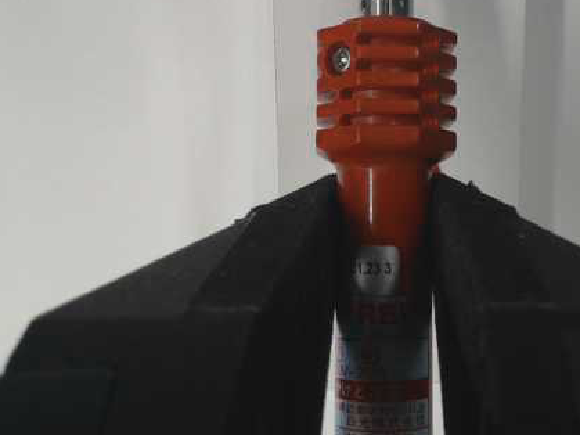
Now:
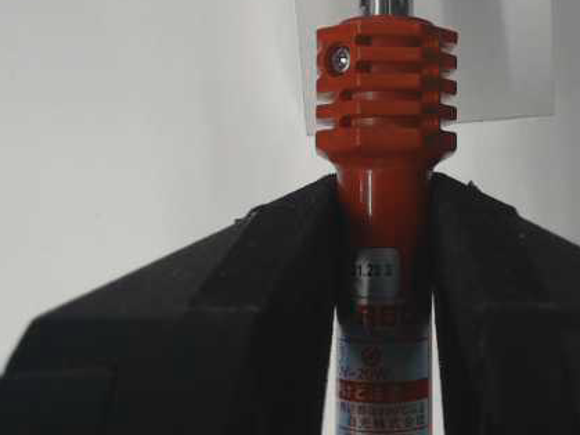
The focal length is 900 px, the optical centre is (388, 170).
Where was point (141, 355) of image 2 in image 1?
on the gripper
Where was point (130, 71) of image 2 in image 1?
hidden
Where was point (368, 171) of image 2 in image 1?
moved
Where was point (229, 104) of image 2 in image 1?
hidden
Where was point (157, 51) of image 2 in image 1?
hidden
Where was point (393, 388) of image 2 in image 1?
moved
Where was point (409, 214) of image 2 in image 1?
moved
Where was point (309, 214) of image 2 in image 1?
on the gripper
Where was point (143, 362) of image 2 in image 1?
on the gripper
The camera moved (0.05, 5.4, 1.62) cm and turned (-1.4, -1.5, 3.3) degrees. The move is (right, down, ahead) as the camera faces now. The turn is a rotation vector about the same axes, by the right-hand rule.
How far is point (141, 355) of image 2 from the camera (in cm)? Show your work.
In image 1: it moves with the camera, so can't triangulate
Depth by eye ≈ 7.5 cm
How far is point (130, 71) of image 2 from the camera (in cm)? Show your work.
In image 1: hidden, so can't triangulate
Depth by eye ≈ 20.6 cm
